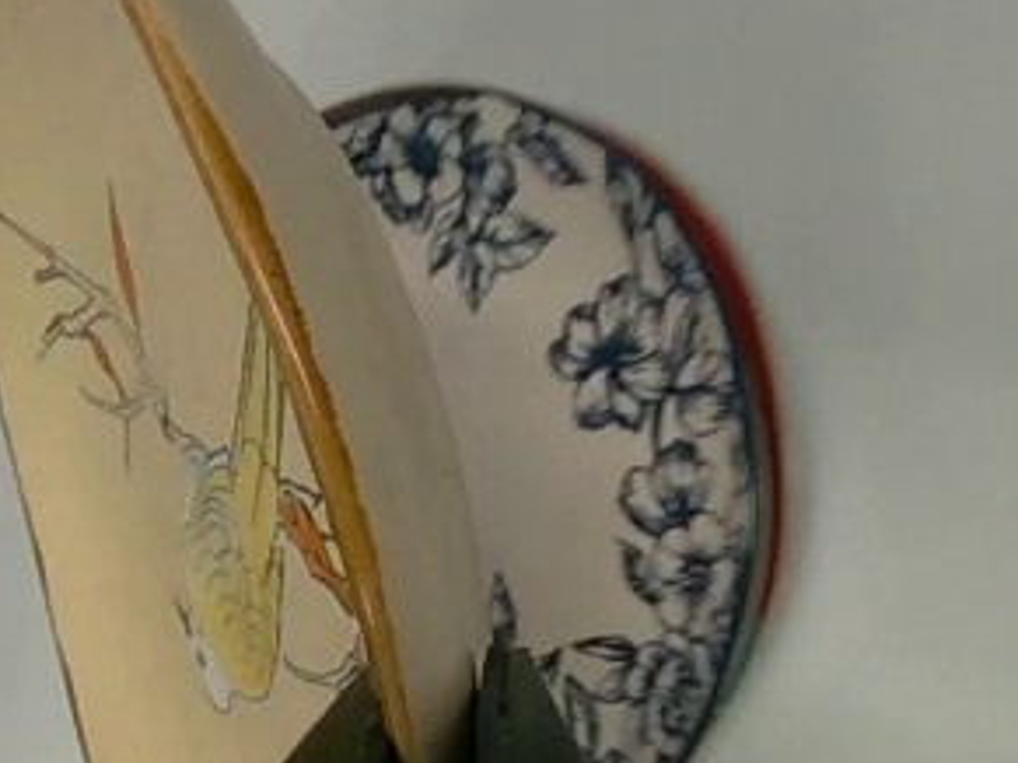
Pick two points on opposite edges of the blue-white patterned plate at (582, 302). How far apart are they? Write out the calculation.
Physical span ~ 16.1 cm
Opposite edges: (501, 92), (709, 727)
Apparent span = sqrt((709 - 501)**2 + (727 - 92)**2) = 668 px
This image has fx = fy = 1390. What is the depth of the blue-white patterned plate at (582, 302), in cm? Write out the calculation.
Depth = focal length * physical span / apparent span = 1390 * 16.1 / 668 = 33.5 cm
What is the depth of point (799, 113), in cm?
34.2
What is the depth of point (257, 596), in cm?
20.4
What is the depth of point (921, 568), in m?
0.317
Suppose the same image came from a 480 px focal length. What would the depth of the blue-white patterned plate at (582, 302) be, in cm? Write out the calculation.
Depth = focal length * physical span / apparent span = 480 * 16.1 / 668 = 11.6 cm
